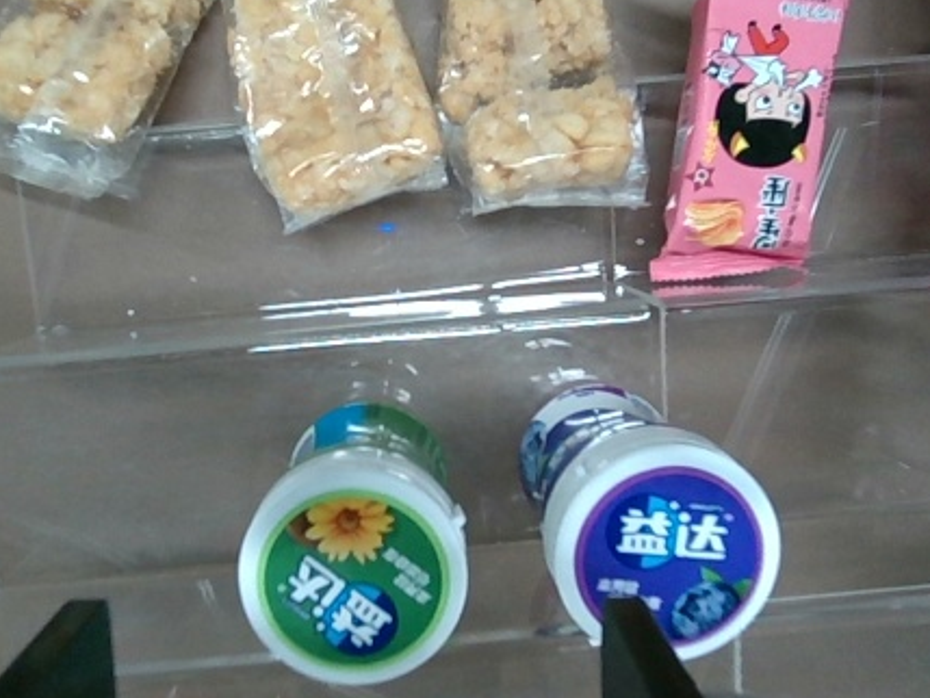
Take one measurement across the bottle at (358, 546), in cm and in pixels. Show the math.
Actual span ≈ 5.4 cm
Edges: (269, 493), (463, 609)
Apparent span = √((463 − 269)² + (609 − 493)²) = 226 px
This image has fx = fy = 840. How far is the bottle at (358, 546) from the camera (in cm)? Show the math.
Depth = focal length × actual span ÷ apparent span = 840 × 5.4 ÷ 226 = 20.1 cm
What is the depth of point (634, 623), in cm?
12.7
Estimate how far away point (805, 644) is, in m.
0.375
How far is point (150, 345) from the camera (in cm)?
36.1
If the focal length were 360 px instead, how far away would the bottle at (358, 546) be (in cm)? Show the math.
Depth = focal length × actual span ÷ apparent span = 360 × 5.4 ÷ 226 = 8.6 cm
